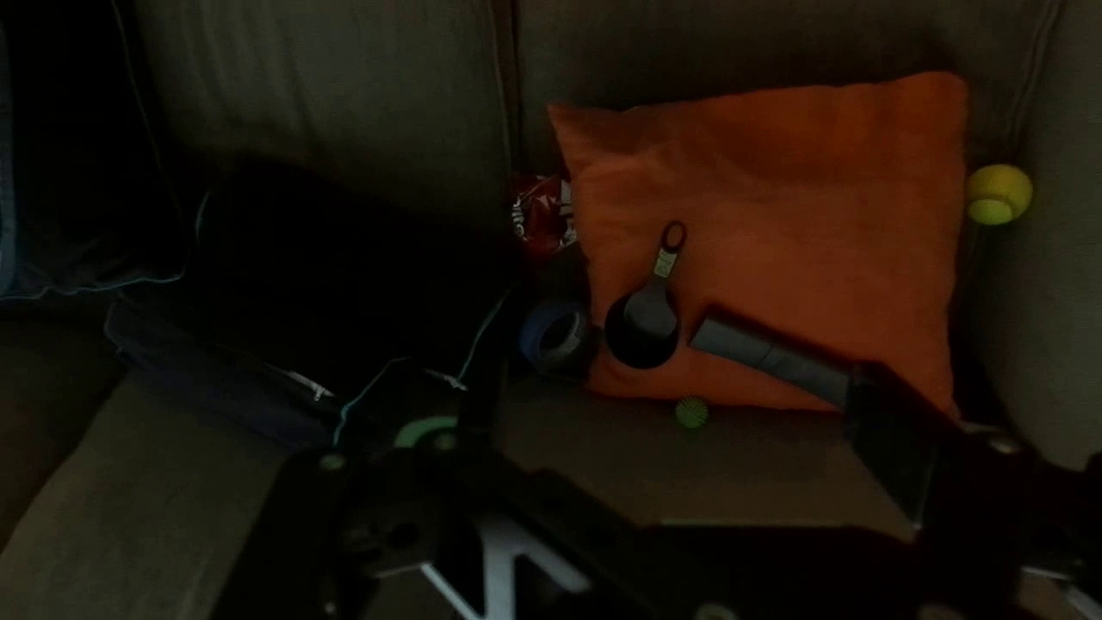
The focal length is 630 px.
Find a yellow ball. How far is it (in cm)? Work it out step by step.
Location: (999, 194)
Opposite edges: (998, 164), (1000, 225)
Size in pixels = √((1000 − 998)² + (225 − 164)²) = 61 px
Actual size ≈ 6.3 cm
Depth = focal length × actual size ÷ size in pixels = 630 × 6.3 ÷ 61 = 65.1 cm
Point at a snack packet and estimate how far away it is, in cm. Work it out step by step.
Location: (542, 216)
Opposite edges: (538, 175), (547, 257)
Size in pixels = √((547 − 538)² + (257 − 175)²) = 82 px
Actual size ≈ 9.8 cm
Depth = focal length × actual size ÷ size in pixels = 630 × 9.8 ÷ 82 = 75.3 cm
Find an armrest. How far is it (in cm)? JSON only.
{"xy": [1046, 344], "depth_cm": 64.7}
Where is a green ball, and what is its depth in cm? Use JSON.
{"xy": [691, 412], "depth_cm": 76.4}
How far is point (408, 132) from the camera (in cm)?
78.4
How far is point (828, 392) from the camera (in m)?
0.672
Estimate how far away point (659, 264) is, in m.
0.620
